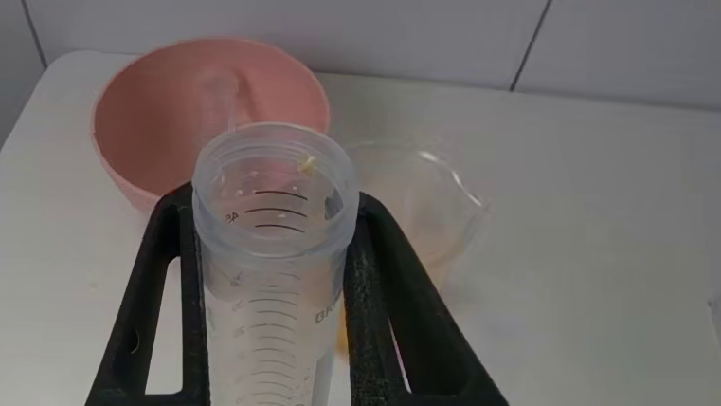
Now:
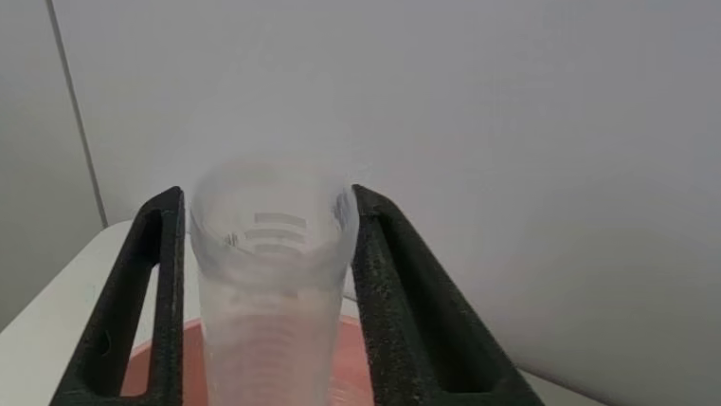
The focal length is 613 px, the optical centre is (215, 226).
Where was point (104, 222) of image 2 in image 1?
[44, 62]
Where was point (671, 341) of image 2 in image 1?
[374, 21]
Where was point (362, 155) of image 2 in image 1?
out of view
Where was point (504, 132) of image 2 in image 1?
out of view
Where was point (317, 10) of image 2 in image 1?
out of view
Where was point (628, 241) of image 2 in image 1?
out of view
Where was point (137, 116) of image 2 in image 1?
out of view
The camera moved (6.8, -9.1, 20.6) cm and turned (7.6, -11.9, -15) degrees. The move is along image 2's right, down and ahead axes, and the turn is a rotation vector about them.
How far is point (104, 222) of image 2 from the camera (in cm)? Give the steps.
Same point in image 1: (44, 62)
Lens distortion: small
With the camera's turn undone = (44, 62) rotated by (-7.6, 11.9, 15) degrees = (212, 129)
Parallax in x = 212 − 104 = 108 px
Pixels from centre = 212 − 215 = -3 px
Depth = (focal length × move right − pixels from centre × move ahead) ÷ parallax = (613 × 6.8 − (-3) × 20.6) ÷ 108 = (4168.4 − (-61.8)) ÷ 108 = 4230.2 ÷ 108 = 39.2 cm
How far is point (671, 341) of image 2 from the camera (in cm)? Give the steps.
Same point in image 1: (374, 21)
Lens distortion: small
With the camera's turn undone = (374, 21) rotated by (-7.6, 11.9, 15) degrees = (552, 161)
Parallax in y = 161 − 341 = -180 px
Pixels from centre = 161 − 226 = -65 px
Depth = (focal length × move down − pixels from centre × move ahead) ÷ parallax = (613 × (-9.1) − (-65) × 20.6) ÷ (-180) = (-5578.3 − (-1339)) ÷ (-180) = -4239.3 ÷ (-180) = 23.6 cm
